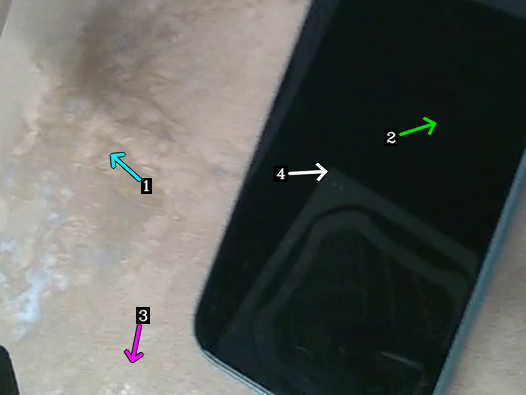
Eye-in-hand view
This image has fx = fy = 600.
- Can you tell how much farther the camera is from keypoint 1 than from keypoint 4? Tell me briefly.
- 47 millimetres.
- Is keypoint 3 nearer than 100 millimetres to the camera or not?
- No
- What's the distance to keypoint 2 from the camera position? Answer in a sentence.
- It's 145 millimetres away.
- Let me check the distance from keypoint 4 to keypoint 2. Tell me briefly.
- Roughly 31 millimetres.
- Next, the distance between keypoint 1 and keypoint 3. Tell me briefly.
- 69 millimetres
